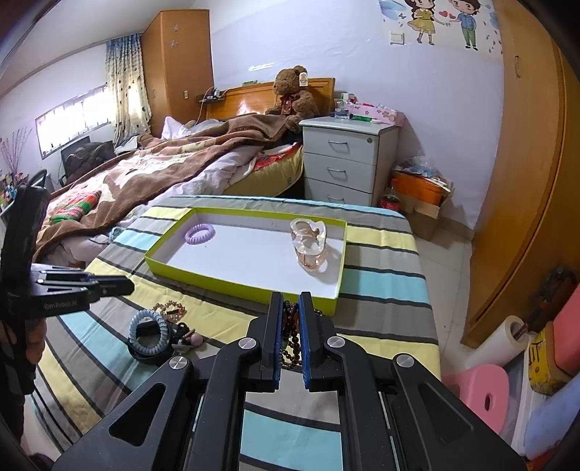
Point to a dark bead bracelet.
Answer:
[292,337]

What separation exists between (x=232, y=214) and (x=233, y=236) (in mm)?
43

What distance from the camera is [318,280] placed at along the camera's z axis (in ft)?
0.924

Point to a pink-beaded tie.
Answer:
[196, 339]

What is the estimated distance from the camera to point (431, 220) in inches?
39.67

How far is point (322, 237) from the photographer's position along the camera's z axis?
0.947ft

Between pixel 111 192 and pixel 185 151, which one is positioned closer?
pixel 111 192

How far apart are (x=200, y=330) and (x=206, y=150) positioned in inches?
41.31

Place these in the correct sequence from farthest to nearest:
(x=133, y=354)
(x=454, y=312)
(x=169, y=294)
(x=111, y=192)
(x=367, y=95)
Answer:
(x=367, y=95), (x=111, y=192), (x=454, y=312), (x=169, y=294), (x=133, y=354)

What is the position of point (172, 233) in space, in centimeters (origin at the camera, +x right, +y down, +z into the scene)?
(-19.8, -1.6, 34.4)

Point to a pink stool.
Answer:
(479, 395)

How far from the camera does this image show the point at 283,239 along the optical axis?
353 millimetres

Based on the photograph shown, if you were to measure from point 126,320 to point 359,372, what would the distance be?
303 mm

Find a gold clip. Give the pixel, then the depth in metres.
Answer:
[169,310], 0.248 metres

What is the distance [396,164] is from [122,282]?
4.598ft

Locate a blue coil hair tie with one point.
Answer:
[149, 335]

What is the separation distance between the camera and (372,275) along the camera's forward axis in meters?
0.283

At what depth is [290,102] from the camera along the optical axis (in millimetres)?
1102

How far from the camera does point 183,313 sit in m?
0.246

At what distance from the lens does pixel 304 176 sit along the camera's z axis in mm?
1162

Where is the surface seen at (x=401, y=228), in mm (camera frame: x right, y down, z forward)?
(202, -28, 364)

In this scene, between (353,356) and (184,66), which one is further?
(184,66)
